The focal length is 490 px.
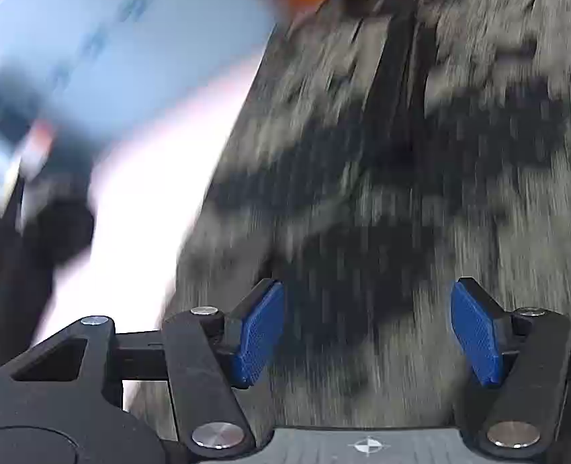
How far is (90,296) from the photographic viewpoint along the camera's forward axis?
0.507 metres

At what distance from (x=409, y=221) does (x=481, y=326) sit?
0.634 feet

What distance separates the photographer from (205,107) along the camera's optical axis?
22.74 inches

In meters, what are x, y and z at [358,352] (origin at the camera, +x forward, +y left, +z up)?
(0.256, -0.036, -0.063)

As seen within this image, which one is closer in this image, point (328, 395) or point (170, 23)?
point (328, 395)

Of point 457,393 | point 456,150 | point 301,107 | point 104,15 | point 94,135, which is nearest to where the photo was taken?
point 457,393

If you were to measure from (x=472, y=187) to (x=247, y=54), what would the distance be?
16.05 inches

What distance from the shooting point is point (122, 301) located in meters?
0.454

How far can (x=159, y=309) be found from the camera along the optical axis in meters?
0.407

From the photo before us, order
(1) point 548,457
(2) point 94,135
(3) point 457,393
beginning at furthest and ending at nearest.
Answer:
(2) point 94,135 → (3) point 457,393 → (1) point 548,457

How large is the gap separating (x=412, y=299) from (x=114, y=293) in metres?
0.322

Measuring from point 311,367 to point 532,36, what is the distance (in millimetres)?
261

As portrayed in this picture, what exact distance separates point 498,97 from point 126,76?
513 mm

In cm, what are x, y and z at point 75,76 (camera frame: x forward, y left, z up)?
(64.4, 30.3, 20.7)

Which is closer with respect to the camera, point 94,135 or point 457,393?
point 457,393

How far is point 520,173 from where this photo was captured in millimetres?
252

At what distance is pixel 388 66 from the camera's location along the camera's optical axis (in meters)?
0.370

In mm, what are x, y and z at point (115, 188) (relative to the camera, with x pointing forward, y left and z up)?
(625, 221, 51)

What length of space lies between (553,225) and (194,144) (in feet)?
1.313

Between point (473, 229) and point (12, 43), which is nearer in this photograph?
point (473, 229)

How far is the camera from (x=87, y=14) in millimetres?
560

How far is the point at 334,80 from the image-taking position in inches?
16.71

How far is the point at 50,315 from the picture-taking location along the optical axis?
0.549 m
